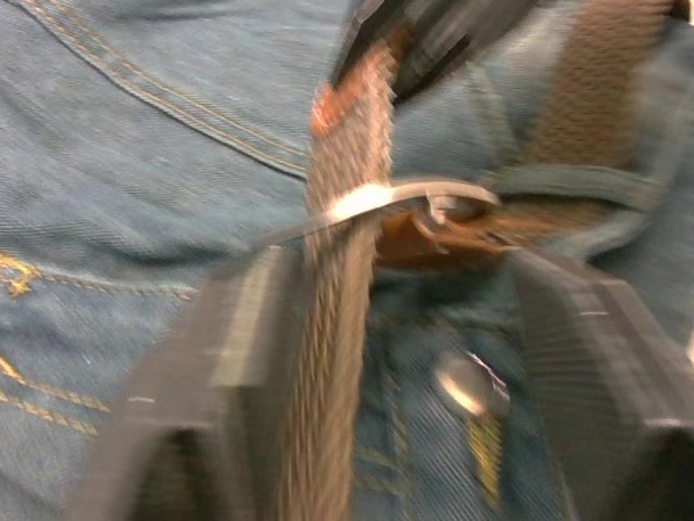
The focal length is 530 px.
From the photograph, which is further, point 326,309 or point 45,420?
point 45,420

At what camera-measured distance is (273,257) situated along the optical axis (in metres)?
0.083

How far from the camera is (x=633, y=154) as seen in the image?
0.160m

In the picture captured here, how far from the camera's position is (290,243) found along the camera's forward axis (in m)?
0.102

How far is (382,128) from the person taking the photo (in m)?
0.098

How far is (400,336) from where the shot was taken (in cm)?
14.2

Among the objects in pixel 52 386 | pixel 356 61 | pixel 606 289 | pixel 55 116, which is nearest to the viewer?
pixel 606 289

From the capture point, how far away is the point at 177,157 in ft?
0.601

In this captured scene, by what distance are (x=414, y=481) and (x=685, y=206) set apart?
131 mm

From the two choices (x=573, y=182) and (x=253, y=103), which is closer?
(x=573, y=182)

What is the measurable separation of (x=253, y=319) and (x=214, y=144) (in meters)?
0.134

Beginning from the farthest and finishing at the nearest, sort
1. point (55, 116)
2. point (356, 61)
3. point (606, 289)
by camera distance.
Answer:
point (55, 116) → point (356, 61) → point (606, 289)

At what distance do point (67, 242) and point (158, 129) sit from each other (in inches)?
2.07

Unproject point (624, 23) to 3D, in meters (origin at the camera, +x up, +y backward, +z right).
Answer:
(0.081, -0.169, 0.094)

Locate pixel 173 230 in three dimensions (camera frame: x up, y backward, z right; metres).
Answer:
(0.010, -0.166, -0.054)

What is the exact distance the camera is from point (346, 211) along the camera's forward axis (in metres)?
0.092

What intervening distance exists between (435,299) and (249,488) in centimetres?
8.6

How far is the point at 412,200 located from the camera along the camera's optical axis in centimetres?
9.8

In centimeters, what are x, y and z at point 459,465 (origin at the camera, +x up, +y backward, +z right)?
(-4.9, -12.6, 2.7)

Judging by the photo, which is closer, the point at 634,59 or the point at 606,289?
the point at 606,289

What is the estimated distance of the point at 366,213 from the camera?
91 mm

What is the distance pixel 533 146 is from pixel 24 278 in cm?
16.2
